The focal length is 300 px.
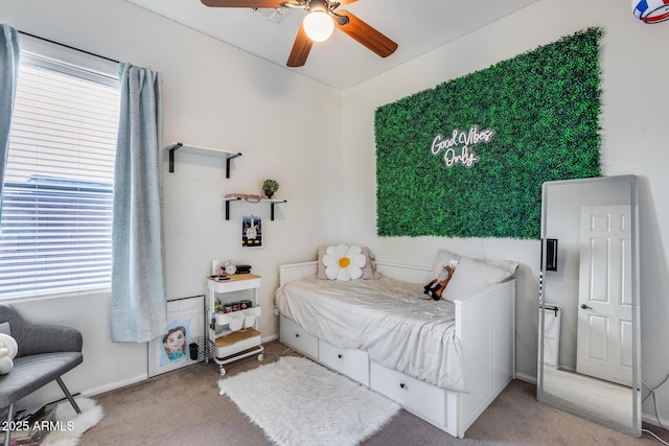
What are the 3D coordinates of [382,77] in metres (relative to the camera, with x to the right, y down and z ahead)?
(0.53, -1.60, 3.36)

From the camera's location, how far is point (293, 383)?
7.34 ft

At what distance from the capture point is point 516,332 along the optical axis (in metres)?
2.42

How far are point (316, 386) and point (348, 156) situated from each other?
2558 millimetres

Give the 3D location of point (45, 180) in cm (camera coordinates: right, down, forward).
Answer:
(-192, -28, 202)

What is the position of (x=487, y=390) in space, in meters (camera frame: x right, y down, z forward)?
(1.02, 1.11, 2.02)

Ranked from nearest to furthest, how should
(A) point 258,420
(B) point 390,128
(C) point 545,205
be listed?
(A) point 258,420 → (C) point 545,205 → (B) point 390,128

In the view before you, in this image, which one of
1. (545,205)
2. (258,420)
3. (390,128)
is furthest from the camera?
(390,128)

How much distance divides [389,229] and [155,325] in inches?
89.5

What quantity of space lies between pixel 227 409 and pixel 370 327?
107cm

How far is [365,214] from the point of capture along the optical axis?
3.55m

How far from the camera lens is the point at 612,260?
194 cm

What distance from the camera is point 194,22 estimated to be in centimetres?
253

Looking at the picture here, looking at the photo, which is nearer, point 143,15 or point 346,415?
point 346,415

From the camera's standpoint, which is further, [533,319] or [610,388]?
[533,319]

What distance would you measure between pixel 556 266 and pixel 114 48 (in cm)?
355

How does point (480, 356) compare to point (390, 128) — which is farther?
point (390, 128)

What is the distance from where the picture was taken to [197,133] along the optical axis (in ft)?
8.65

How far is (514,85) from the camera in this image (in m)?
2.37

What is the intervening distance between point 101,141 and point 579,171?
134 inches

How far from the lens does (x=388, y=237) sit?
3299 millimetres

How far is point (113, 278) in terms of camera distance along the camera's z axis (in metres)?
2.16

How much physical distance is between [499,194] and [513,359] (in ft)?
4.29
